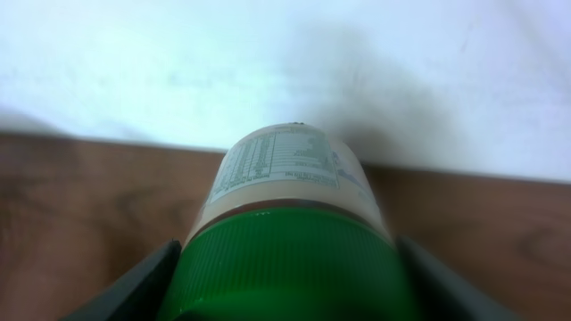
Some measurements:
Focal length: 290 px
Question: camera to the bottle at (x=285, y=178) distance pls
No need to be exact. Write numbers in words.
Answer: Eight centimetres

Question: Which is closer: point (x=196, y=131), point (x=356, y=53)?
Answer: Point (x=356, y=53)

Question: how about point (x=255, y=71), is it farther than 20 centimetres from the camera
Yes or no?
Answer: Yes

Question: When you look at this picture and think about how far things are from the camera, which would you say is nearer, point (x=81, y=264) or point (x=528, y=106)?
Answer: Point (x=528, y=106)

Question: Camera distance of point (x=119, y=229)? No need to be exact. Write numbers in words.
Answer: Forty centimetres

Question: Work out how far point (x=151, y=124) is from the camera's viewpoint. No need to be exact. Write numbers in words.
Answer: Forty-three centimetres

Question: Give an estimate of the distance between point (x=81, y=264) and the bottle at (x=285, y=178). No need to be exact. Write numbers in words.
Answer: Forty-three centimetres

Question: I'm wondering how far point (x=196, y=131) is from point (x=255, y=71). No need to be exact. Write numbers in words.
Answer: Sixteen centimetres

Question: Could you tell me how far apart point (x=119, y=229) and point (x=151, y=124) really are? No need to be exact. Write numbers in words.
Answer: Sixteen centimetres

